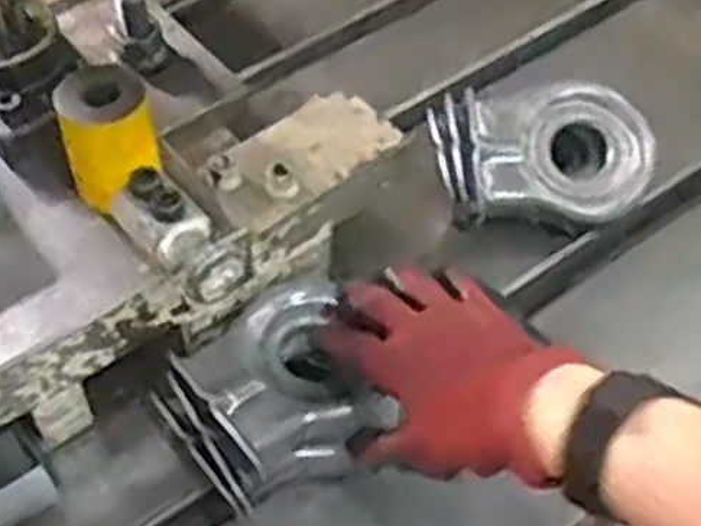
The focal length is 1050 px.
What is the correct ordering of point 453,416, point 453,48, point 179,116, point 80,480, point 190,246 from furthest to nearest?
1. point 453,48
2. point 179,116
3. point 80,480
4. point 190,246
5. point 453,416

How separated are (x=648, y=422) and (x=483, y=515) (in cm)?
17.4

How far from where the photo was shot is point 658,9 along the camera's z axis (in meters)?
0.86

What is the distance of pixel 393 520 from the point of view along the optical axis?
0.59 m

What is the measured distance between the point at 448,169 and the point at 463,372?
230 mm

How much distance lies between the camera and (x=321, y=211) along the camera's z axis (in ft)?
2.07

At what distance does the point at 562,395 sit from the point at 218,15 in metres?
0.52

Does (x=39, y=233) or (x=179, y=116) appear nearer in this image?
(x=39, y=233)

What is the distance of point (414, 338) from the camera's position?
540 mm

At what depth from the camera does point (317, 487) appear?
597 millimetres

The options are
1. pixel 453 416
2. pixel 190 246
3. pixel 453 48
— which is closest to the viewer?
pixel 453 416

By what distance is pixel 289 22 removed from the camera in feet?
2.88

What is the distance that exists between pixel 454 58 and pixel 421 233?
0.592ft

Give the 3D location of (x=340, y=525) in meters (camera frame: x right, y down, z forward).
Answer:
(-0.006, 0.147, 0.588)

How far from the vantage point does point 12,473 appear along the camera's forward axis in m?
0.60

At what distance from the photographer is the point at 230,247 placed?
0.55 meters

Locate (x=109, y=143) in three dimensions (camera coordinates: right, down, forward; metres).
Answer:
(-0.134, -0.066, 0.578)

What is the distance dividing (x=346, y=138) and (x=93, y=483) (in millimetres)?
262

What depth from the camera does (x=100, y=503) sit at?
2.014 feet

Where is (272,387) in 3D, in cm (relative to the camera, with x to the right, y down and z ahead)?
(-4.4, 7.0, 58.6)

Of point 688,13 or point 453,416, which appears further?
point 688,13

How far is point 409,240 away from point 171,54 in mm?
210

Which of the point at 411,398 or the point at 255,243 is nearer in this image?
the point at 411,398
